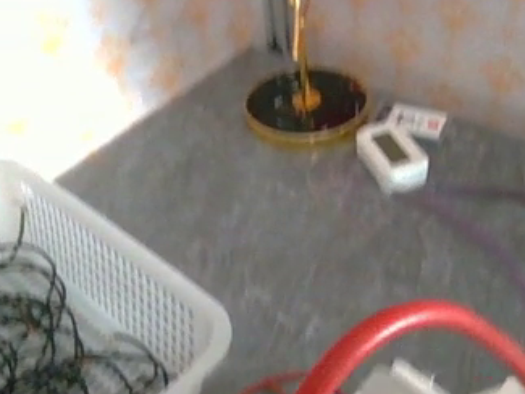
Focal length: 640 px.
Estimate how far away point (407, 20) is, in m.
0.809
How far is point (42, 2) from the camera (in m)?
0.661
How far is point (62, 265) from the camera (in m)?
0.612
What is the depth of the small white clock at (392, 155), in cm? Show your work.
Real size: about 6.1 cm
Opposite edges: (371, 171), (414, 140)
Apparent size = sqrt((414 - 371)^2 + (171 - 140)^2) = 53 px
Distance from the camera = focal length * real size / apparent size = 640 * 6.1 / 53 = 73.7 cm
